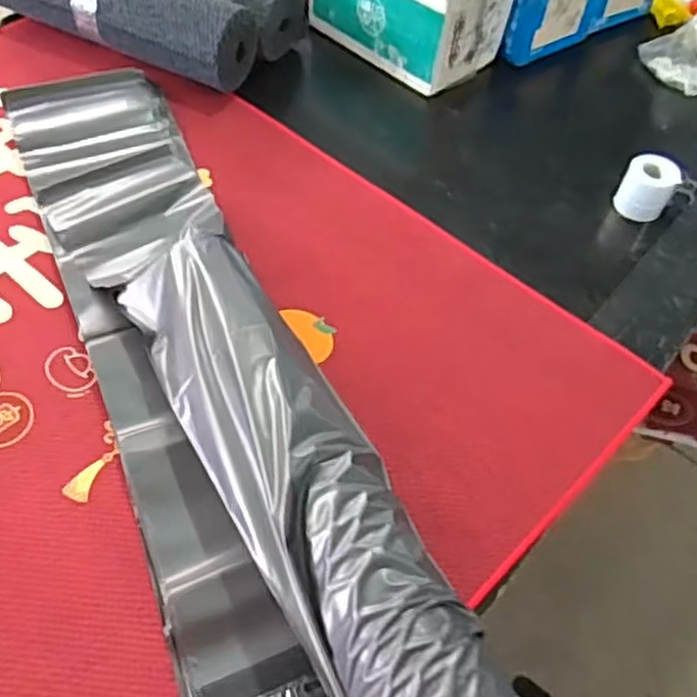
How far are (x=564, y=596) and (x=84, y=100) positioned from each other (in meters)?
1.275

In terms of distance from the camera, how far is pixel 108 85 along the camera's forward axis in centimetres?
105.5

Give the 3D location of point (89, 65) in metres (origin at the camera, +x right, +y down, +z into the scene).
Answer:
(-0.405, -0.438, 1.101)

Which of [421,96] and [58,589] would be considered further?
[421,96]

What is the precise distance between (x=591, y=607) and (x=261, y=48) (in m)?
1.218

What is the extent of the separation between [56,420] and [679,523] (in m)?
1.352

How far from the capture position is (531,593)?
4.879 ft

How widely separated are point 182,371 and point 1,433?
222 millimetres

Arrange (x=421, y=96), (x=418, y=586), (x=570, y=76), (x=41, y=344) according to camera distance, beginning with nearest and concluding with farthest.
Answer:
1. (x=418, y=586)
2. (x=41, y=344)
3. (x=421, y=96)
4. (x=570, y=76)

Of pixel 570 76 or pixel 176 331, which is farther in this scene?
pixel 570 76

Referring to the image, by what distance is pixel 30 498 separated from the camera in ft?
2.348

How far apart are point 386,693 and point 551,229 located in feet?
2.350

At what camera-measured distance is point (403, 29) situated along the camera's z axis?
43.27 inches

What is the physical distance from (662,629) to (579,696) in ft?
0.752

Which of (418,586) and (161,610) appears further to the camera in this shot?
(161,610)

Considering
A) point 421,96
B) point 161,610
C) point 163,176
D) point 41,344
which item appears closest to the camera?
point 161,610

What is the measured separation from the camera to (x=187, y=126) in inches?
41.88

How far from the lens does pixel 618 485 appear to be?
1643mm

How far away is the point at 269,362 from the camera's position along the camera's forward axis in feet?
2.172

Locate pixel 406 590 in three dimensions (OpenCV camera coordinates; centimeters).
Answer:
(4.1, 17.8, 53.2)

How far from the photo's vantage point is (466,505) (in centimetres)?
75.9

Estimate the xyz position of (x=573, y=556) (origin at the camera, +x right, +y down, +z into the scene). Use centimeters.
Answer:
(46.0, 43.2, 153.4)

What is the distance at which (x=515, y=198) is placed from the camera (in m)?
1.058
